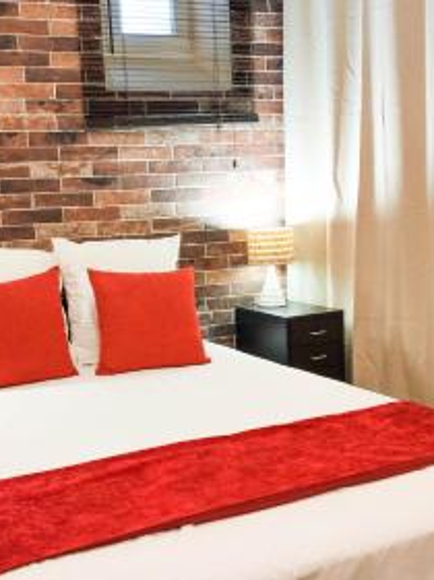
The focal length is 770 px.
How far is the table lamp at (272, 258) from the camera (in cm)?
360.9
